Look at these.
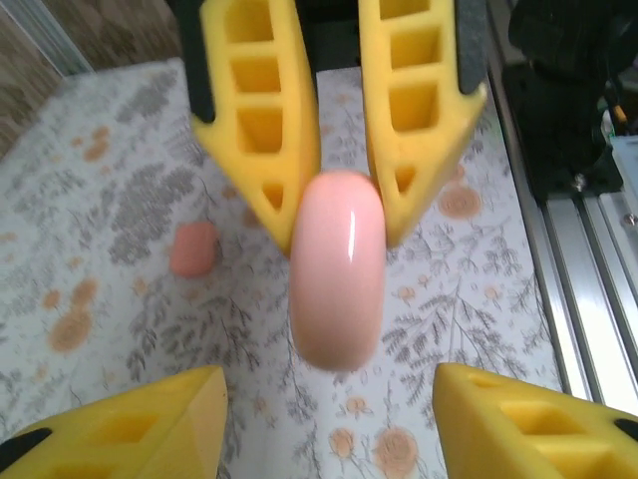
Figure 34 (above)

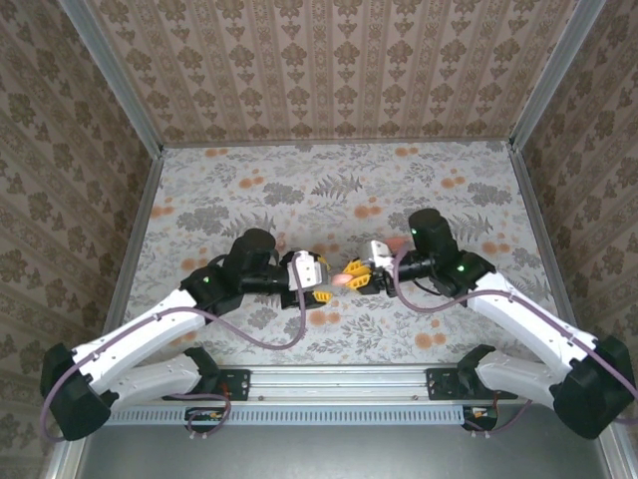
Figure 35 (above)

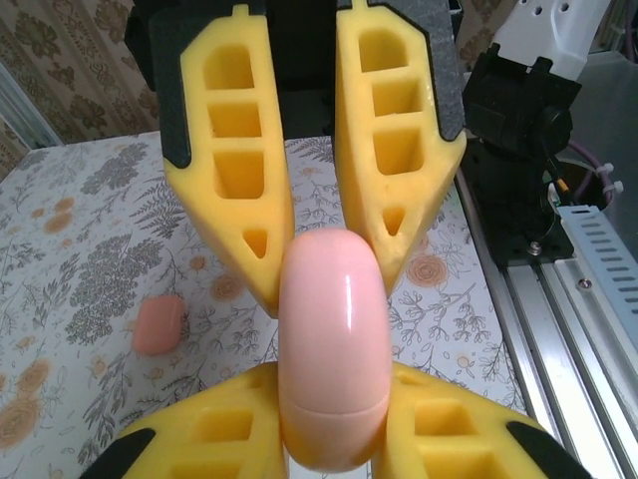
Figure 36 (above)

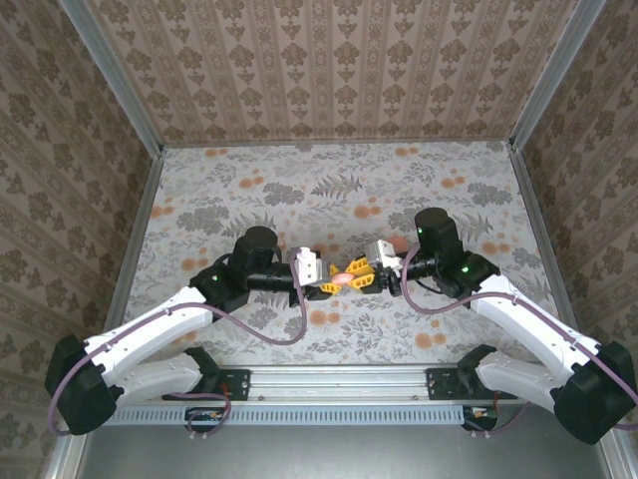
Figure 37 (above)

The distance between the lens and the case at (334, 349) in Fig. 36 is 2.4 inches.
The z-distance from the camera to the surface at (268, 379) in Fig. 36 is 3.1 inches.
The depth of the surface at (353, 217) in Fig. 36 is 3.5 inches.
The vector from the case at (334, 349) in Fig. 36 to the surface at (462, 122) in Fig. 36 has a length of 2.2 inches.
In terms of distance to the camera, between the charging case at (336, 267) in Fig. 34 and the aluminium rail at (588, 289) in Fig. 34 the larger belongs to the aluminium rail.
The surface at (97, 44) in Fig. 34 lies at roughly 28.3 inches from the camera.
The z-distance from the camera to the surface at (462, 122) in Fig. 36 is 3.3 inches.
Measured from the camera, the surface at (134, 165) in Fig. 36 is 23.8 inches away.
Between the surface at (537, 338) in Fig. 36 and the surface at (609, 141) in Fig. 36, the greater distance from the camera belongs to the surface at (609, 141) in Fig. 36.
